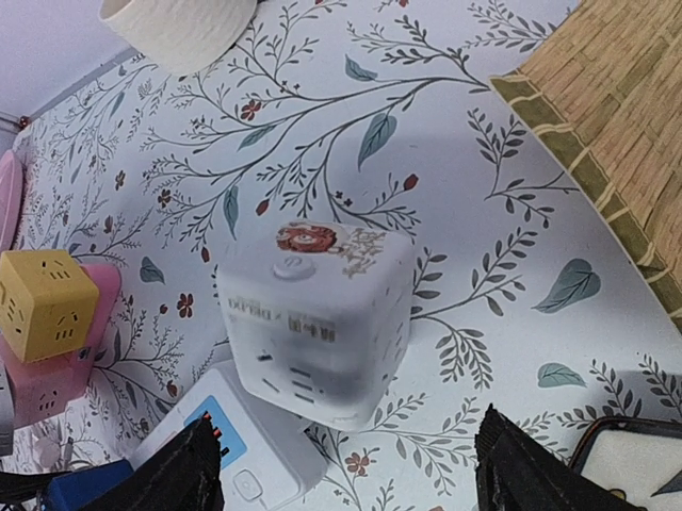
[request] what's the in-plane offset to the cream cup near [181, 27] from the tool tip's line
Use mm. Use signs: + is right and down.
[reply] -108, -141
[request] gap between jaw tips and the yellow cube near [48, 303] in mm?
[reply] 205
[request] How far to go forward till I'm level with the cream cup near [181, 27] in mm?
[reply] 178
